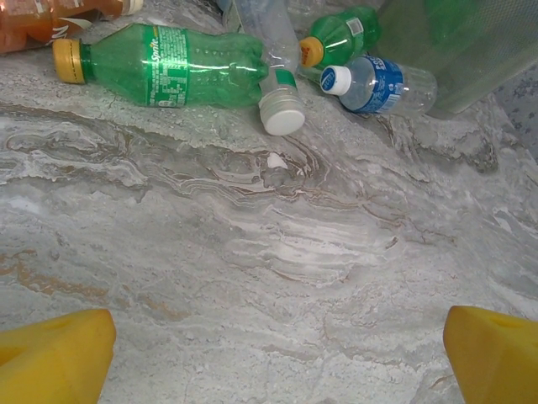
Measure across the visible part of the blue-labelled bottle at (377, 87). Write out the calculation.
True size ~ 6.0 cm
Opposite edges: (376, 112), (380, 58)
Size in pixels = sqrt((380 - 376)**2 + (112 - 58)**2) = 54 px
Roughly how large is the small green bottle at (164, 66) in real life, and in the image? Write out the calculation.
True size ~ 15.9 cm
Opposite edges: (53, 56), (265, 76)
Size in pixels = sqrt((265 - 53)**2 + (76 - 56)**2) = 213 px
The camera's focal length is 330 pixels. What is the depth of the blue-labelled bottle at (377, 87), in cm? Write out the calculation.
Distance = focal length * true size / size in pixels = 330 * 6.0 / 54 = 36.7 cm
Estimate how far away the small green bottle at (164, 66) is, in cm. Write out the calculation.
Distance = focal length * true size / size in pixels = 330 * 15.9 / 213 = 24.6 cm
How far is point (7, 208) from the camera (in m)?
0.202
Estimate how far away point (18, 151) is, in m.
0.219
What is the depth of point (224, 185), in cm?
28.2
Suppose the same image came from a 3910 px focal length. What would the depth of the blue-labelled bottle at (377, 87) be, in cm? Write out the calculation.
Distance = focal length * true size / size in pixels = 3910 * 6.0 / 54 = 434.4 cm
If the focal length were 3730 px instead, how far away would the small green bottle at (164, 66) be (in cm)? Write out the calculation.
Distance = focal length * true size / size in pixels = 3730 * 15.9 / 213 = 278.4 cm
